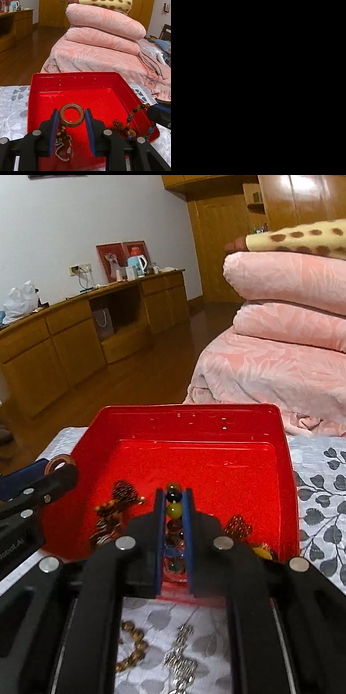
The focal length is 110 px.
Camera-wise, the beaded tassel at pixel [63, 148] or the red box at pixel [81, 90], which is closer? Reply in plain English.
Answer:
Going with the beaded tassel.
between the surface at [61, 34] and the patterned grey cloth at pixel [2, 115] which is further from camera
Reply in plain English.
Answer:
The surface at [61, 34] is deeper.
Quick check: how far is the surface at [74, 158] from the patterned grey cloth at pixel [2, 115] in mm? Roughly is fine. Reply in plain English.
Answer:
The distance is about 193 millimetres.
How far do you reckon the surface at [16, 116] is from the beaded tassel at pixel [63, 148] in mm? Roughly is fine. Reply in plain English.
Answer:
Straight line: 134 millimetres.
